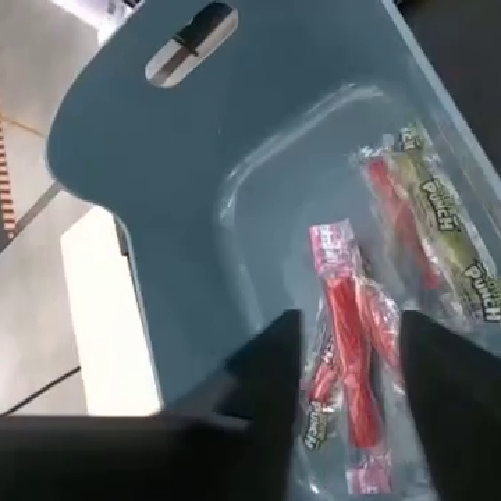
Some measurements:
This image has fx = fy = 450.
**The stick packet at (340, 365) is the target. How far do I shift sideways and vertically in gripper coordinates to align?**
6 mm right / 80 mm down

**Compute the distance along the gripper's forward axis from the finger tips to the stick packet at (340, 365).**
107 mm

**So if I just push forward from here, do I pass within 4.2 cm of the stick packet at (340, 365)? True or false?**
false

